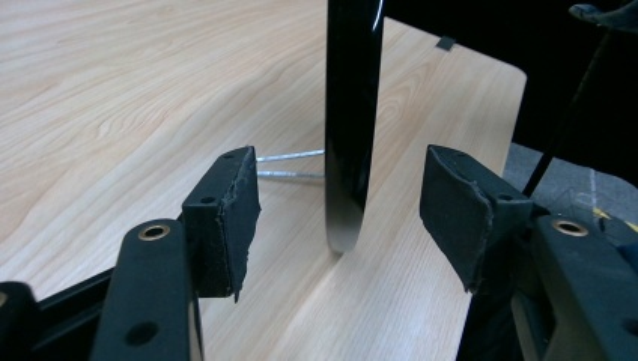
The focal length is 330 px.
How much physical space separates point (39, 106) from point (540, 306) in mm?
327

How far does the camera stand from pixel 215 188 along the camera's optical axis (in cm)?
8.2

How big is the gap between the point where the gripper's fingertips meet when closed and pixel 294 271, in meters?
0.102

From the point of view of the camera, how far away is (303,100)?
1.011 feet

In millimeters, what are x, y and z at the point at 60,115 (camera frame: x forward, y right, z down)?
(245, -195, -50)

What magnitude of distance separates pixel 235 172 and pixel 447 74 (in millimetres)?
374

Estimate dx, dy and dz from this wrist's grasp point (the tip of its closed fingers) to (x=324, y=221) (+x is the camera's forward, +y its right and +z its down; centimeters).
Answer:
(10.9, -0.1, 3.2)

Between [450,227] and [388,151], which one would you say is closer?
[450,227]

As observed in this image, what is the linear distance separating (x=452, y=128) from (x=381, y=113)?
0.070 m

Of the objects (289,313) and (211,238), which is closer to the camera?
(211,238)

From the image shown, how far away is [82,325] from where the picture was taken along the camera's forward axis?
63mm

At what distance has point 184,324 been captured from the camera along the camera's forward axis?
5.1 cm

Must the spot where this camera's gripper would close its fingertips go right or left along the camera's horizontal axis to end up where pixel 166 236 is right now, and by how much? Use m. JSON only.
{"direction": "left", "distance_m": 0.038}

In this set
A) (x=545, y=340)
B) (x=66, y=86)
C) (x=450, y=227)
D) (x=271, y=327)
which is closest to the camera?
(x=545, y=340)

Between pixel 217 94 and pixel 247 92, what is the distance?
0.027 meters

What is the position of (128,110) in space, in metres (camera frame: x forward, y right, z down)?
(0.260, -0.152, -0.056)

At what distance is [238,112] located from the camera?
11.07 inches

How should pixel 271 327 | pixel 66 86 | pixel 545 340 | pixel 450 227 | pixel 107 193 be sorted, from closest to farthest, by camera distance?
pixel 545 340 → pixel 450 227 → pixel 271 327 → pixel 107 193 → pixel 66 86

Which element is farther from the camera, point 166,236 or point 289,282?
point 289,282

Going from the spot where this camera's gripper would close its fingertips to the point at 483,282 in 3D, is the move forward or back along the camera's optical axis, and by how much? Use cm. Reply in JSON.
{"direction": "back", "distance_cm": 2.8}

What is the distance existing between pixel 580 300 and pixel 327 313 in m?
0.139

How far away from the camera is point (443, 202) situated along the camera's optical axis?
0.094 meters

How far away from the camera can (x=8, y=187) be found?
197 mm

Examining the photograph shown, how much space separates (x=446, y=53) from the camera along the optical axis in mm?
434

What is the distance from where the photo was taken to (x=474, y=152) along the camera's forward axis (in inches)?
11.59

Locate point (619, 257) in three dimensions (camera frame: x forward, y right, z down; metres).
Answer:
(0.061, 0.056, 0.014)
